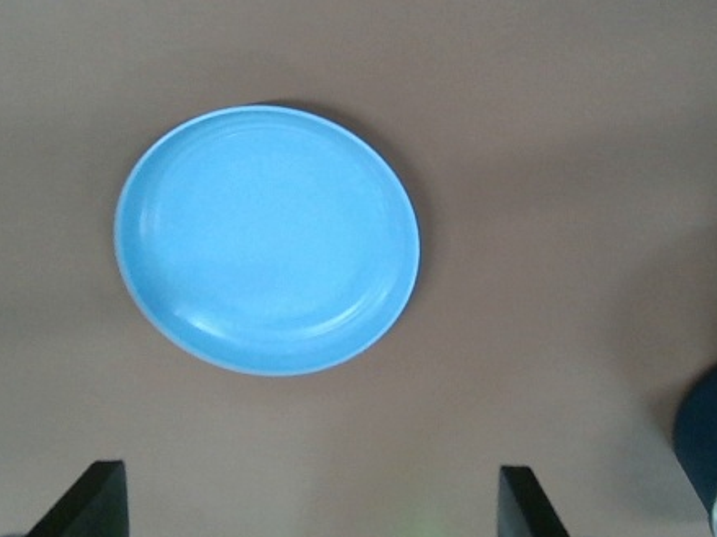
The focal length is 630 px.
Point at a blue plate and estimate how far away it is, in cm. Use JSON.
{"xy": [267, 230], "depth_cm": 42.1}
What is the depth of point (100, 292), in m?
0.452
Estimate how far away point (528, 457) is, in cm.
52.8
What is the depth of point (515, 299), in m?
0.456
